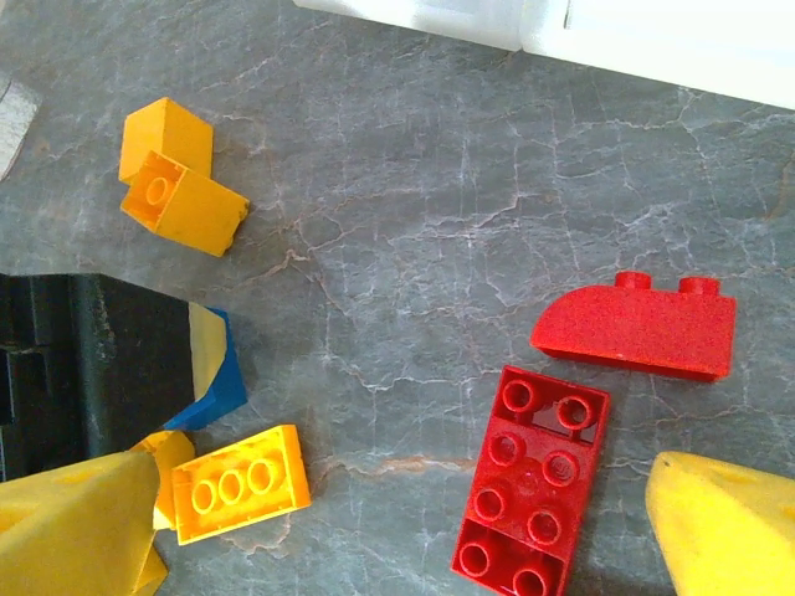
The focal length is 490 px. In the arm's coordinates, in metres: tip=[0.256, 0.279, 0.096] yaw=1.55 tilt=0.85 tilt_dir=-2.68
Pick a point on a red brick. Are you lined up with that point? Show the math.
Red brick: at (532, 487)
Spot straight below the gripper: (496, 460)
Gap right in the image ~ 0.010 m
Gap up in the image ~ -0.007 m
Image right, in the arm's axes = (cos(yaw), sin(yaw)) = (cos(1.55), sin(1.55)) = (0.021, 1.000)
Image up, in the arm's axes = (-sin(yaw), cos(yaw)) = (-1.000, 0.021)
Move = gap right * image right + gap up * image up = 0.010 * (0.021, 1.000) + (-0.007) * (-1.000, 0.021) = (0.007, 0.010) m
Goal = tip + move = (0.256, 0.279) + (0.007, 0.010) = (0.263, 0.289) m
Distance to move = sqrt(0.007**2 + 0.010**2) = 0.012 m
Lined up (within 0.02 m)? 0.012 < 0.02, so yes
